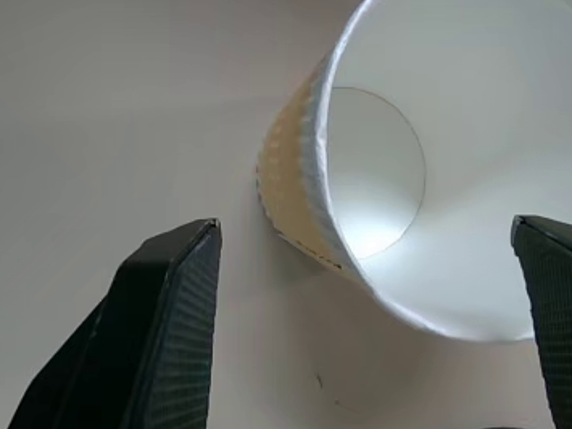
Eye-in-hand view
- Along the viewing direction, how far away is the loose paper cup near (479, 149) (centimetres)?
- 17.8 cm
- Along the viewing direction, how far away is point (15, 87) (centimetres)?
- 17.2 cm
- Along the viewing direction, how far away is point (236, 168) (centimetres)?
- 19.0 cm
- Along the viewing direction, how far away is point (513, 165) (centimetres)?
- 16.6 cm
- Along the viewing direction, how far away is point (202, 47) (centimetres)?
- 18.7 cm
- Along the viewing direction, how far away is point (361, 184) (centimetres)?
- 20.0 cm
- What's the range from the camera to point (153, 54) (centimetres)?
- 18.3 cm
